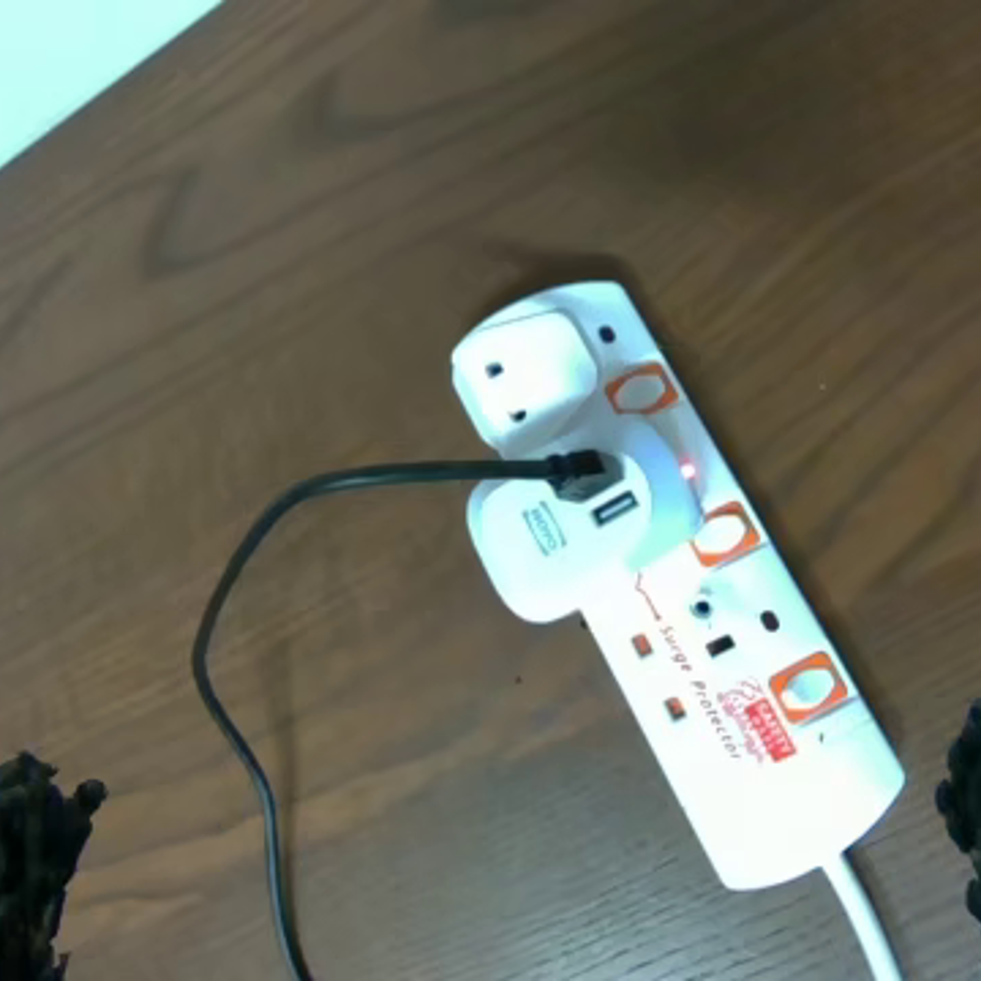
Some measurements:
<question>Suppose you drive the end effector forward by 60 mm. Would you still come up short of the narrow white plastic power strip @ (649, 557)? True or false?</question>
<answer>true</answer>
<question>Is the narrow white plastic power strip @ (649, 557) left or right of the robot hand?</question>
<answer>right</answer>
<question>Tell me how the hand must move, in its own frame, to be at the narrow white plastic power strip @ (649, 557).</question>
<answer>51 mm to the right, 57 mm down, 159 mm forward</answer>
